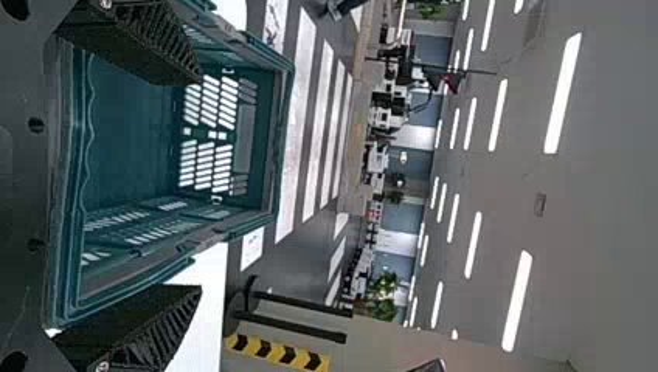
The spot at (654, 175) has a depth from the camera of 219.8 centimetres.
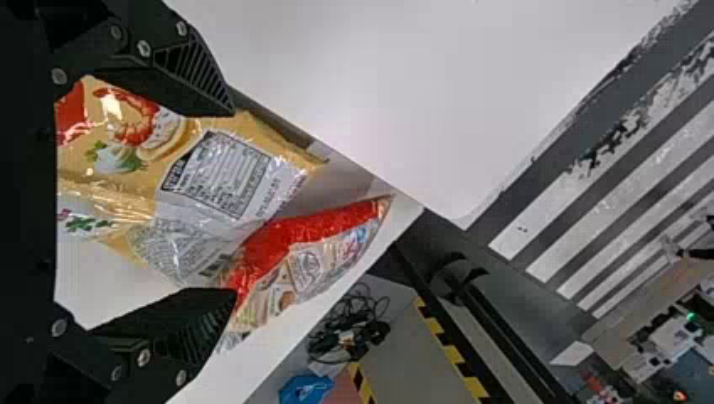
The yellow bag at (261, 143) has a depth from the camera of 29.3 centimetres.
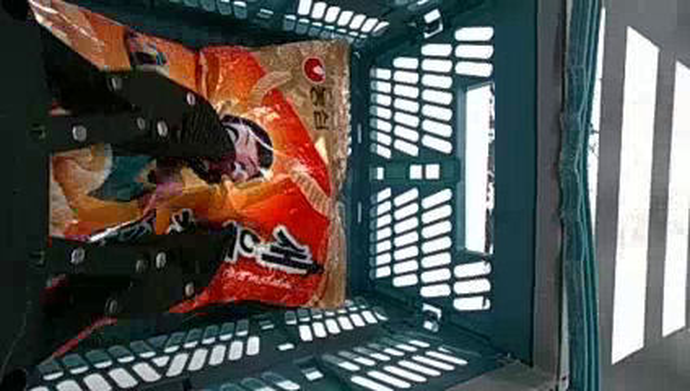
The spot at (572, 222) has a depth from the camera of 15.3 centimetres.
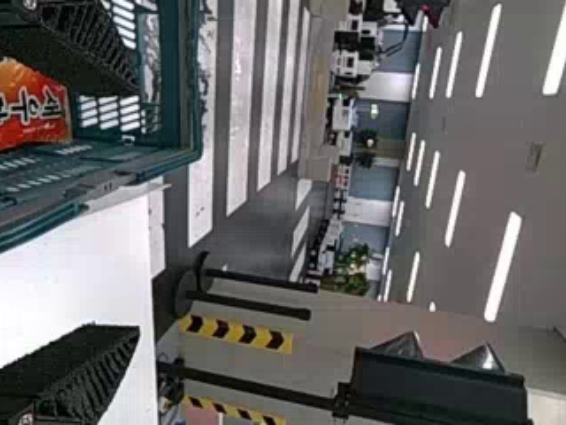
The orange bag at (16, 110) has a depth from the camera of 32.0 centimetres.
